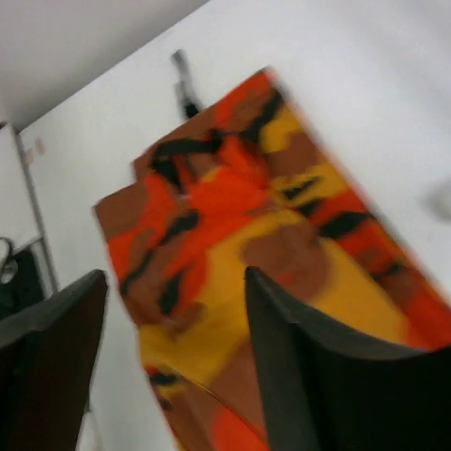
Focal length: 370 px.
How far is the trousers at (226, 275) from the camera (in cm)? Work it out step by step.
Actual size ≈ 22.8 cm
Edge pixels: (135, 326), (363, 200)
Size in the image = √((363 − 135)² + (326 − 200)²) = 260 px
Depth = focal length × actual size ÷ size in the image = 370 × 22.8 ÷ 260 = 32.4 cm
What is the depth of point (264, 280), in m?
0.125
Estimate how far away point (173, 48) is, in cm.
46.3
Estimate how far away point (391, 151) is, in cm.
33.0
